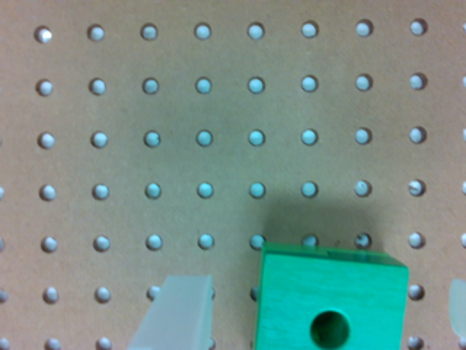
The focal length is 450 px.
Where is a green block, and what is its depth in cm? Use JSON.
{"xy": [325, 298], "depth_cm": 18.6}
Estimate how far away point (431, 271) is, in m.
0.216
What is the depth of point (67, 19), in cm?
21.2
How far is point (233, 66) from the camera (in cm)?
21.2
